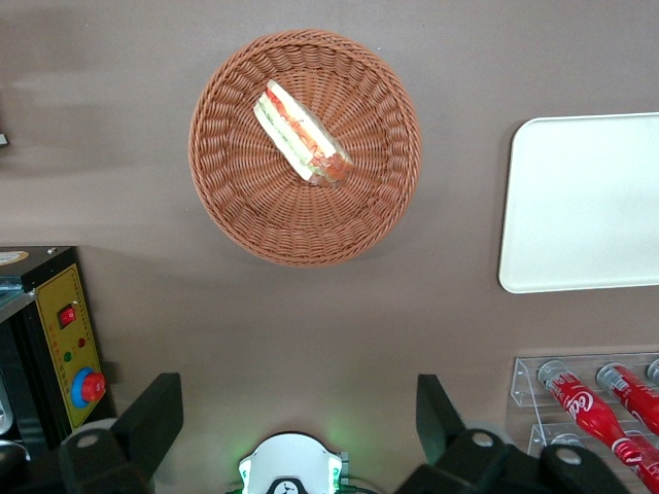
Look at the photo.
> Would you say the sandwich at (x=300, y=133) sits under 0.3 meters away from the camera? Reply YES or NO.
NO
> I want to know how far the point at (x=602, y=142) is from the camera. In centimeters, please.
It's 56.4 centimeters away.
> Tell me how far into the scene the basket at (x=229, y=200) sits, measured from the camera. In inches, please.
About 21.5 inches from the camera.
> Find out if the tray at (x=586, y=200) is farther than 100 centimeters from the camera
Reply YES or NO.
NO
